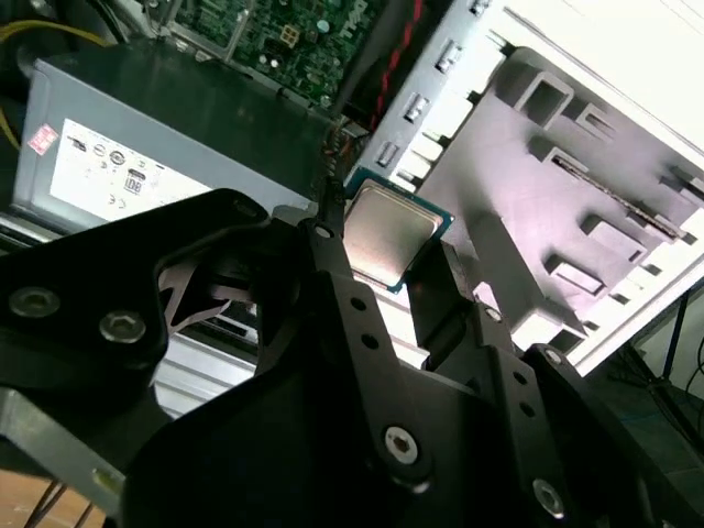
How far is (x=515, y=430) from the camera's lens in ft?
0.26

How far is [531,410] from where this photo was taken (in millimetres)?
88

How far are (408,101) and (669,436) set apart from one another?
227.9cm

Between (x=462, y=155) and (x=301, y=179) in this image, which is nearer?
(x=301, y=179)

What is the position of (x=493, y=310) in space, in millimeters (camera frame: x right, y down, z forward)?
(41, 15, 127)

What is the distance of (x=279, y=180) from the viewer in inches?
8.35

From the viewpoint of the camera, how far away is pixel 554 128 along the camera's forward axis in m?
0.34

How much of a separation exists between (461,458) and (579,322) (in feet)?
1.30

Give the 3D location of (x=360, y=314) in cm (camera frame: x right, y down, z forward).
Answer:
(0.2, 1.1, 8.7)

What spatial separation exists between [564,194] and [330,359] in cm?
35.2

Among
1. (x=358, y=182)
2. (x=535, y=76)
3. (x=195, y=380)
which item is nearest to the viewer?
(x=358, y=182)

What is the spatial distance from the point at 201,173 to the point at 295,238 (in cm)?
11.2

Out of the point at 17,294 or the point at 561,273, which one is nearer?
the point at 17,294

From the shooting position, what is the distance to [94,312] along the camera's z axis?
0.220 feet

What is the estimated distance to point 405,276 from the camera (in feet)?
0.53

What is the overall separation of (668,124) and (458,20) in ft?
0.91

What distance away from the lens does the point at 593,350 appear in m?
0.47

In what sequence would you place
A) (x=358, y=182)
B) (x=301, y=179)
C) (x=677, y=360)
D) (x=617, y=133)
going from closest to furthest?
(x=358, y=182)
(x=301, y=179)
(x=617, y=133)
(x=677, y=360)

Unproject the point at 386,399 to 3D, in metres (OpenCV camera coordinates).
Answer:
(0.006, 0.023, 0.071)

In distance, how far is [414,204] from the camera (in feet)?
0.49

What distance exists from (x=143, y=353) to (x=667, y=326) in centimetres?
160.1

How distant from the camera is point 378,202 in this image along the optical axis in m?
0.15

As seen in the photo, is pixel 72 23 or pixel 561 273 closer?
pixel 72 23
